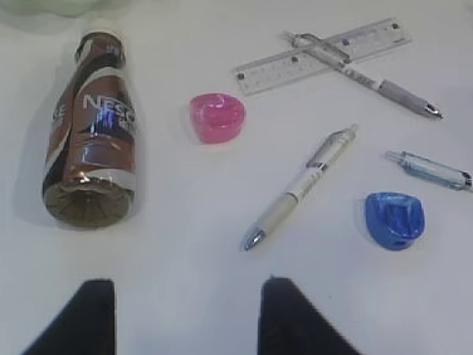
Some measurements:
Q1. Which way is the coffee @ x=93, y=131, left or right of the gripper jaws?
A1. left

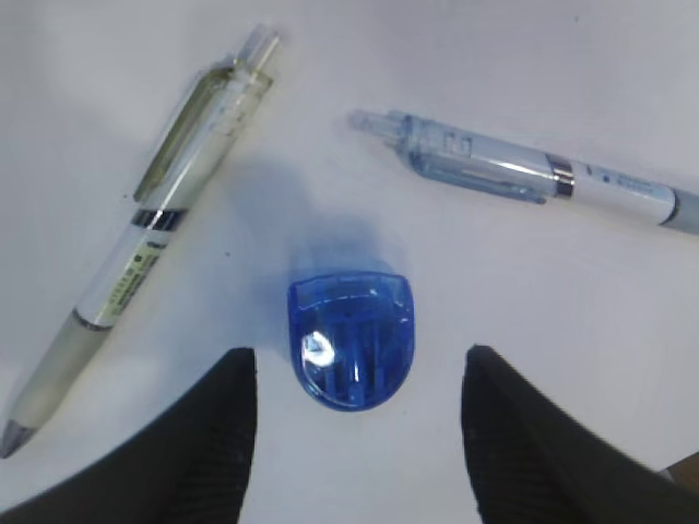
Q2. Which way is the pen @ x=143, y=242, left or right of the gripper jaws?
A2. left

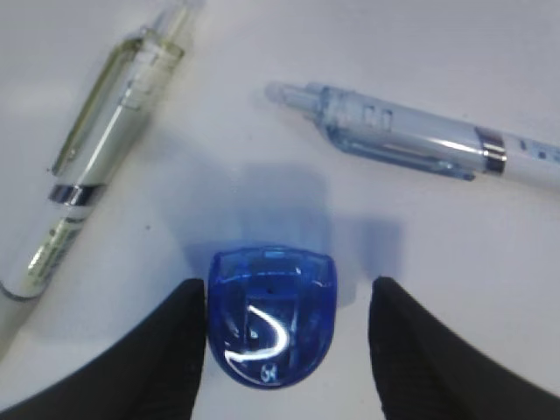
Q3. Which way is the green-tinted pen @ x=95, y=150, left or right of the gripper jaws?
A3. left

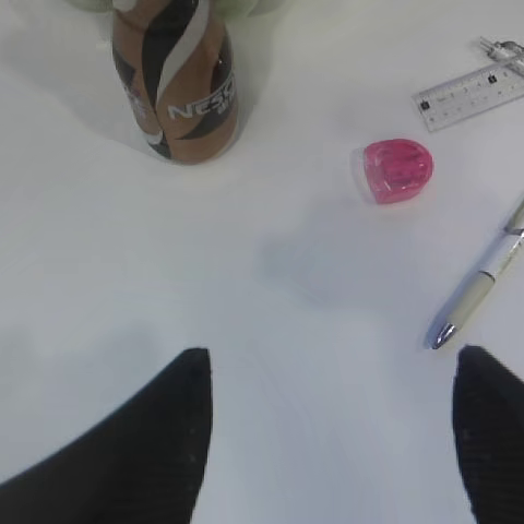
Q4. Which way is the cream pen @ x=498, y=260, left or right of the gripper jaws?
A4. right

